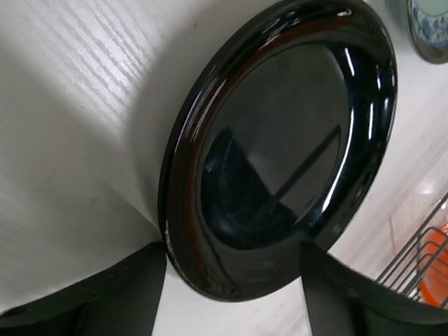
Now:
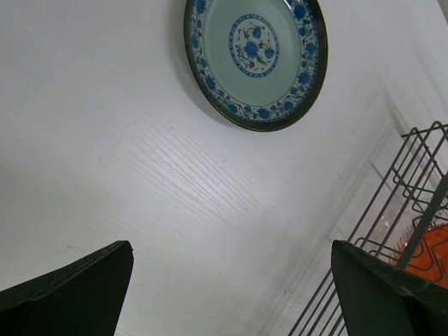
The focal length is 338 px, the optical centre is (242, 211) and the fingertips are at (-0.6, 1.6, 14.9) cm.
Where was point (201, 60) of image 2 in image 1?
out of view
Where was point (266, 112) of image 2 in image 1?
[429, 27]
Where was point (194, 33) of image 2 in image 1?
out of view
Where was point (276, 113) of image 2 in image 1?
[437, 35]
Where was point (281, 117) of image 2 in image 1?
[441, 44]
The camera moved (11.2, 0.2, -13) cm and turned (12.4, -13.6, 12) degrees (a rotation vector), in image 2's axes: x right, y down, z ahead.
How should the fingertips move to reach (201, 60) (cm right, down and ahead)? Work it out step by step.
Same point in image 1: out of view, so can't triangulate
Depth ≈ 27.7 cm
Right of the camera = (x − centre x) × depth / focal length = (201 − 242) × 27.7 / 338 = -3.4 cm
Down from the camera = (y − centre y) × depth / focal length = (60 − 211) × 27.7 / 338 = -12.4 cm
From the fingertips = (right, down, depth) − fingertips = (-3.4, -12.4, 27.7) − (-0.6, 1.6, 14.9) = (-2.8, -14.0, 12.8) cm
Between the fingers? no
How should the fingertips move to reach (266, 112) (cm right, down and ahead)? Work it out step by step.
Same point in image 1: (429, 27)
Lens distortion: small
With the camera's turn undone = (429, 27) rotated by (-12.4, 13.6, -12) degrees = (482, 49)
Parallax in x = 482 − 266 = 216 px
Pixels from centre = 482 − 242 = 240 px
Depth = (focal length × move right − pixels from centre × move ahead) / parallax = (338 × 11.2 − 240 × (-13)) / 216 = (3785.6 − (-3120)) / 216 = 6905.6 / 216 = 32.0 cm
Right of the camera = (x − centre x) × depth / focal length = (266 − 242) × 32.0 / 338 = 2.3 cm
Down from the camera = (y − centre y) × depth / focal length = (112 − 211) × 32.0 / 338 = -9.4 cm
From the fingertips = (right, down, depth) − fingertips = (2.3, -9.4, 32.0) − (-0.6, 1.6, 14.9) = (2.9, -11.0, 17.1) cm
Between the fingers? no
